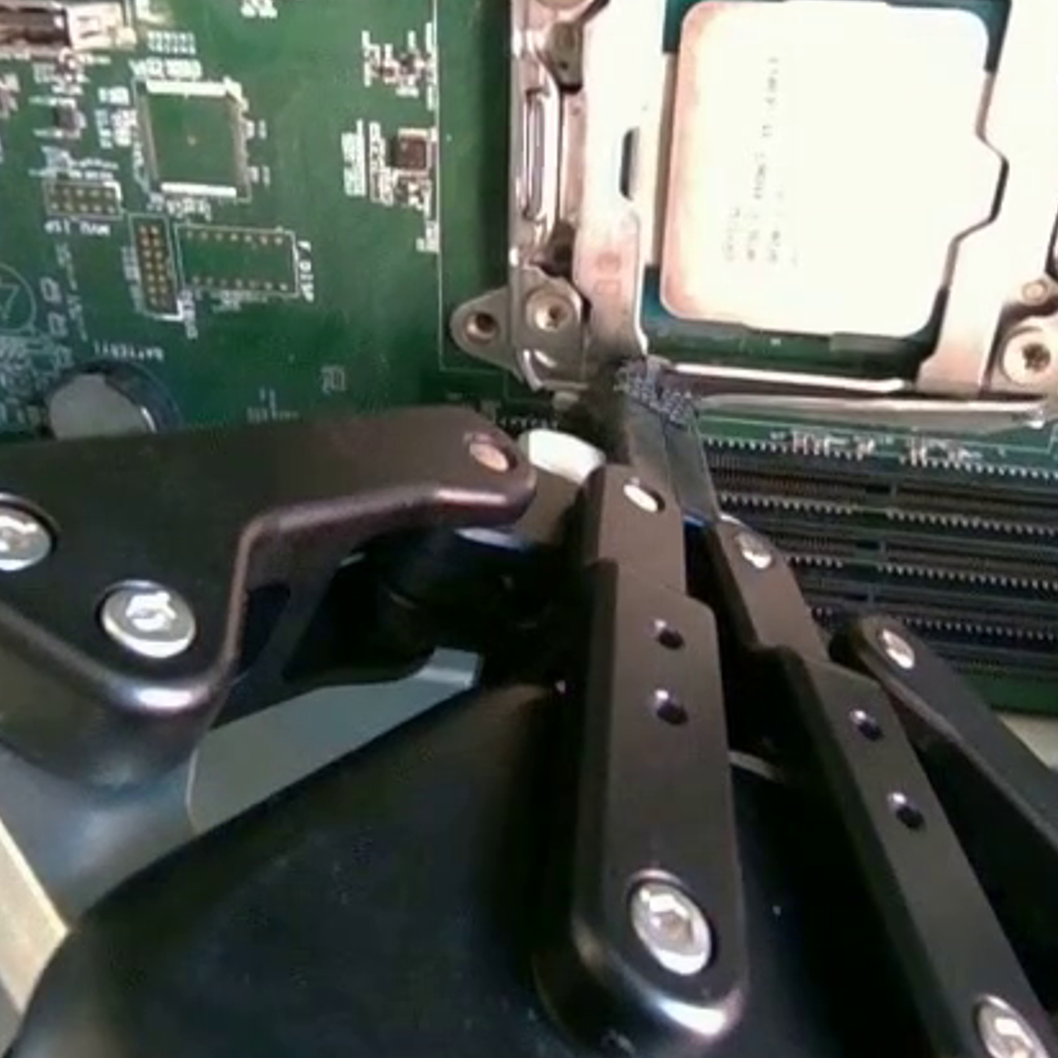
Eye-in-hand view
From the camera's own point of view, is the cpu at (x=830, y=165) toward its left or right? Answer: right
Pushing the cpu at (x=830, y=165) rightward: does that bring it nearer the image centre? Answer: no
